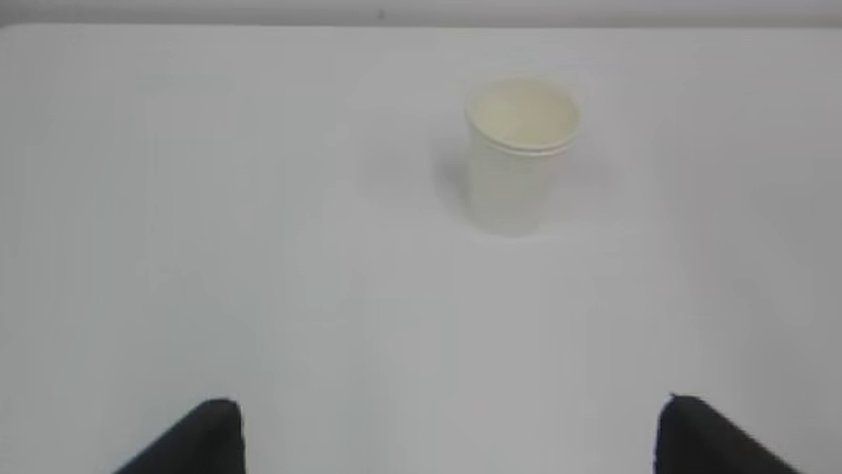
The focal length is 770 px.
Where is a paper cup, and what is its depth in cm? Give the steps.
Pixel: (521, 119)
Edge pixels: (522, 80), (522, 233)
Size in pixels = 233 - 80 = 153 px
Real size ≈ 9.9 cm
Distance from the camera = focal length * real size / size in pixels = 770 * 9.9 / 153 = 49.8 cm
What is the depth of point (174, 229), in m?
0.50
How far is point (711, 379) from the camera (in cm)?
44.1
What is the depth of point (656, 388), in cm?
43.5
